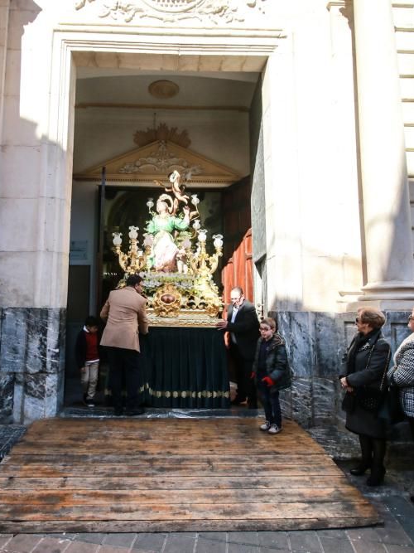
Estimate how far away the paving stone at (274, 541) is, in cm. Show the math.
Endpoints: (258, 545), (289, 545)
Physical size ≈ 21.7 cm
Size in the image = 289 - 258 = 31 px
Focal length ≈ 430 px
Distance = focal length · physical size / size in the image = 430 · 21.7 / 31 = 301.0 cm
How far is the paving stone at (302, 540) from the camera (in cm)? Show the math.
Endpoints: (288, 549), (323, 549)
Physical size ≈ 25.0 cm
Size in the image = 323 - 288 = 35 px
Distance = focal length · physical size / size in the image = 430 · 25.0 / 35 = 307.1 cm
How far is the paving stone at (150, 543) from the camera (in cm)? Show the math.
Endpoints: (132, 545), (163, 545)
Physical size ≈ 22.2 cm
Size in the image = 163 - 132 = 31 px
Distance = focal length · physical size / size in the image = 430 · 22.2 / 31 = 307.9 cm
